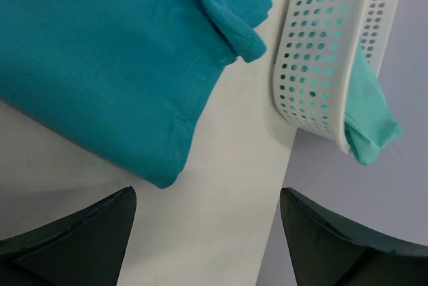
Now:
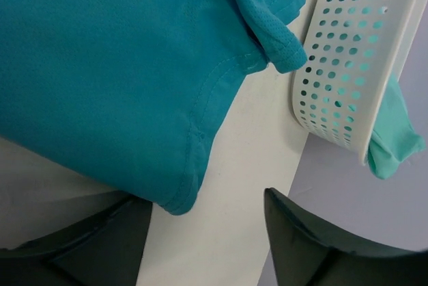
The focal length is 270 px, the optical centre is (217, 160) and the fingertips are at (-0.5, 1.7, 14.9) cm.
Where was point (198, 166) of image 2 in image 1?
[181, 145]
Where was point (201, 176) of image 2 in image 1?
[185, 154]
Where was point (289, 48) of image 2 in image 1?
[249, 39]
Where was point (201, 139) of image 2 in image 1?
[183, 123]
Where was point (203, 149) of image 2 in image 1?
[186, 131]
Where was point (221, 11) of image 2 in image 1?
[191, 14]
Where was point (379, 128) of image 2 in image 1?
[357, 116]
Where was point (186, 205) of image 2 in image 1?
[169, 177]
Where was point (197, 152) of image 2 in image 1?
[180, 133]
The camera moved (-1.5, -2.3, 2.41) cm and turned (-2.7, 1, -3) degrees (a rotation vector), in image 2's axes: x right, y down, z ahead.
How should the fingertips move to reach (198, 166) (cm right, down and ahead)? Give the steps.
In image 1: (181, 145)
Lens distortion: small
With the camera's turn undone = (181, 145) rotated by (2.7, -1, 3) degrees = (177, 130)
Shift in y = 130 - 166 = -36 px
Pixels from centre = 130 - 160 = -30 px
Depth = (focal length * move down - pixels from centre * move ahead) / shift = (270 * (-2.3) - (-30) * 2.41) / (-36) = (-621 - (-72.3)) / (-36) = -548.7 / (-36) = 15.2 cm
Right of the camera = (x - centre x) * depth / focal length = (198 - 217) * 15.2 / 270 = -1.1 cm
Down from the camera = (y - centre y) * depth / focal length = (166 - 160) * 15.2 / 270 = 0.3 cm
From the fingertips = (right, down, depth) - fingertips = (-1.1, 0.3, 15.2) - (-0.5, 1.7, 14.9) = (-0.6, -1.4, 0.3) cm
Would the fingertips close on that exact spot? maybe
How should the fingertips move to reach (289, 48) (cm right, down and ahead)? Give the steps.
In image 1: (249, 39)
Lens distortion: small
With the camera's turn undone = (249, 39) rotated by (2.7, -1, 3) degrees = (252, 25)
Shift in x = 252 - 289 = -37 px
Pixels from centre = 252 - 217 = 35 px
Depth = (focal length * move right - pixels from centre * move ahead) / shift = (270 * (-1.5) - 35 * 2.41) / (-37) = (-405 - 84.35) / (-37) = -489.35 / (-37) = 13.2 cm
Right of the camera = (x - centre x) * depth / focal length = (289 - 217) * 13.2 / 270 = 3.5 cm
Down from the camera = (y - centre y) * depth / focal length = (48 - 160) * 13.2 / 270 = -5.5 cm
From the fingertips = (right, down, depth) - fingertips = (3.5, -5.5, 13.2) - (-0.5, 1.7, 14.9) = (4.0, -7.2, -1.7) cm
Would the fingertips close on that exact spot? no
